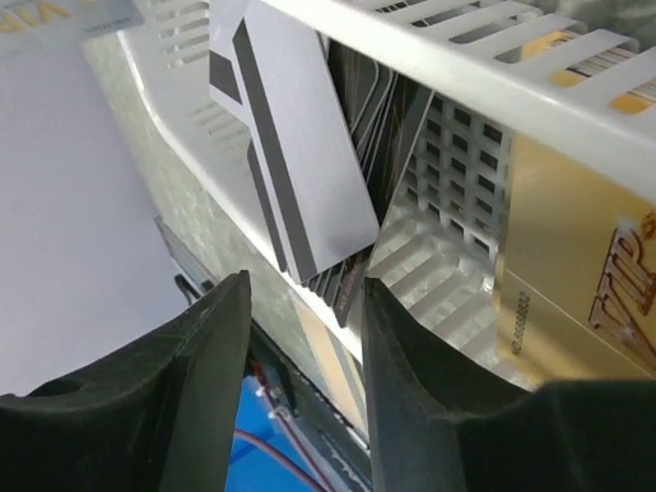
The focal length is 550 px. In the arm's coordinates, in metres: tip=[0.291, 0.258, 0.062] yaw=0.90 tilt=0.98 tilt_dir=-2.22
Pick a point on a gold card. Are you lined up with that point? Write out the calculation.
Gold card: at (641, 282)
Going straight down, the gripper lands at: (328, 270)
Error right in the picture ≈ 0.057 m
Error up in the picture ≈ 0.047 m (as if seen from straight overhead; perspective puts the point's pixel below the landing spot)
Picture right, in the arm's axes = (cos(yaw), sin(yaw)) = (cos(0.90), sin(0.90)) = (0.622, 0.783)
Picture up, in the arm's axes = (-sin(yaw), cos(yaw)) = (-0.783, 0.622)
Move = error right * picture right + error up * picture up = 0.057 * (0.622, 0.783) + 0.047 * (-0.783, 0.622) = (-0.001, 0.074) m
Goal = tip + move = (0.291, 0.258) + (-0.001, 0.074) = (0.290, 0.332) m
Length of the move = sqrt((-0.001)^2 + 0.074^2) = 0.074 m
Lined up (within 0.02 m)? 0.074 >= 0.02, so no
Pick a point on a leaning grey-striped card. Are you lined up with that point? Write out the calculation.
Leaning grey-striped card: at (297, 142)
Going straight down, the gripper lands at: (328, 270)
Error right in the picture ≈ -0.031 m
Error up in the picture ≈ 0.019 m
Picture right, in the arm's axes = (cos(yaw), sin(yaw)) = (cos(0.90), sin(0.90)) = (0.622, 0.783)
Picture up, in the arm's axes = (-sin(yaw), cos(yaw)) = (-0.783, 0.622)
Move = error right * picture right + error up * picture up = -0.031 * (0.622, 0.783) + 0.019 * (-0.783, 0.622) = (-0.034, -0.012) m
Goal = tip + move = (0.291, 0.258) + (-0.034, -0.012) = (0.257, 0.246) m
Length of the move = sqrt((-0.034)^2 + (-0.012)^2) = 0.036 m
Lined up (within 0.02 m)? 0.036 >= 0.02, so no
